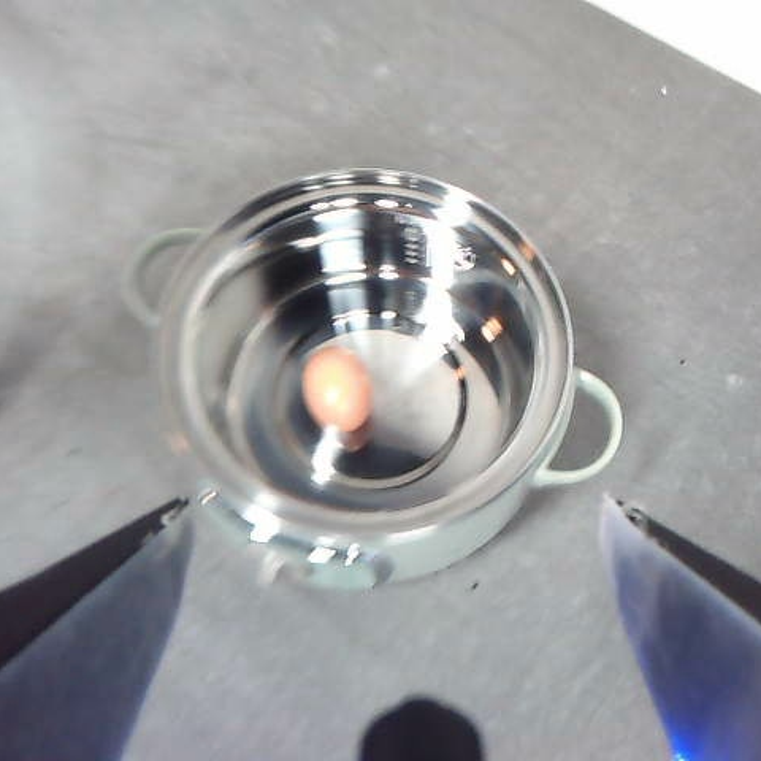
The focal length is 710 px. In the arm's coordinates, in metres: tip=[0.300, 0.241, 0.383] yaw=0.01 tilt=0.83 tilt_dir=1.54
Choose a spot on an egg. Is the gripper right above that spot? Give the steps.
Egg: pixel (338, 389)
Where the gripper would land: (383, 667)
Error right in the image ≈ -0.032 m
Error up in the image ≈ 0.152 m
Image right, in the arm's axes = (cos(yaw), sin(yaw)) = (cos(0.01), sin(0.01)) = (1.000, 0.010)
Image up, in the arm's axes = (-sin(yaw), cos(yaw)) = (-0.010, 1.000)
Move = error right × image right + error up × image up = -0.032 × (1.000, 0.010) + 0.152 × (-0.010, 1.000) = (-0.034, 0.152) m
New position = tip + move = (0.300, 0.241) + (-0.034, 0.152) = (0.266, 0.393) m
Distance to move = √((-0.034)² + 0.152²) = 0.156 m
Lined up (within 0.02 m)? 0.156 ≥ 0.02, so no
